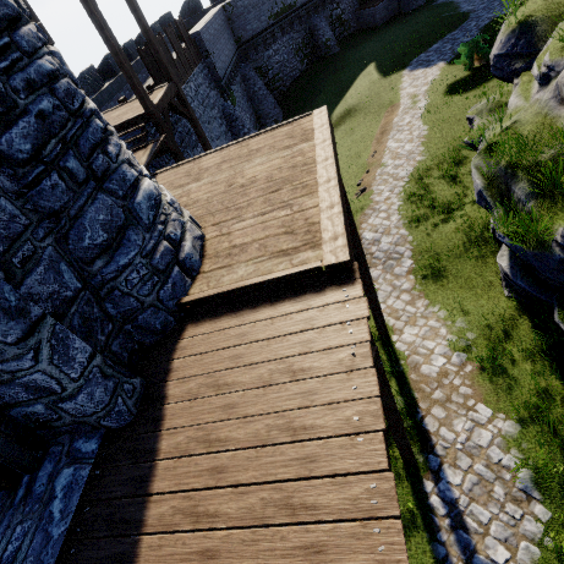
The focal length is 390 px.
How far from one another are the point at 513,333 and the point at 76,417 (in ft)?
30.0

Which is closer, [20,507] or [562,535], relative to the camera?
[20,507]

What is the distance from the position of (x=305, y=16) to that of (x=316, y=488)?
37035mm

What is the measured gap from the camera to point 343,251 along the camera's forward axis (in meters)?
4.69

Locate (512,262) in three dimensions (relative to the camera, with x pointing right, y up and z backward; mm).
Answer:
(5482, 456, -9547)

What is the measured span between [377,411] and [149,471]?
2.22 metres

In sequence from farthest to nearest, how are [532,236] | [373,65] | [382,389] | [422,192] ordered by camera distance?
[373,65], [422,192], [532,236], [382,389]

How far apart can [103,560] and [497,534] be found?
6.89 meters

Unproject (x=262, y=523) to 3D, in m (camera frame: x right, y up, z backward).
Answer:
(-0.15, -1.86, -2.98)

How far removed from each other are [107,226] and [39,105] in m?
1.41

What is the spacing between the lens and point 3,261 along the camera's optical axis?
352 centimetres

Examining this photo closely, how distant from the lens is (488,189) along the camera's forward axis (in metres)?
9.27

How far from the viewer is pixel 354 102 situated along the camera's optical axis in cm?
2540

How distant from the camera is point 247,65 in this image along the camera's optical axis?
96.8ft

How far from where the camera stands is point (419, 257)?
12463mm

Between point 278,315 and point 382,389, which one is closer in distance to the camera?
point 278,315

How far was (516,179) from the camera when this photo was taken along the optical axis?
864cm

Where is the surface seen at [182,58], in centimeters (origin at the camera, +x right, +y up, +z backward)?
(-481, 1077, -1897)

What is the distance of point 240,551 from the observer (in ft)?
9.47

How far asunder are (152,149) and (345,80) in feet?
71.1

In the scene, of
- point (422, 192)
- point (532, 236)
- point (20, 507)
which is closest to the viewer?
point (20, 507)

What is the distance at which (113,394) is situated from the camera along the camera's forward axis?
4120 millimetres

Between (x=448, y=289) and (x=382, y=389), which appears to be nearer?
(x=382, y=389)
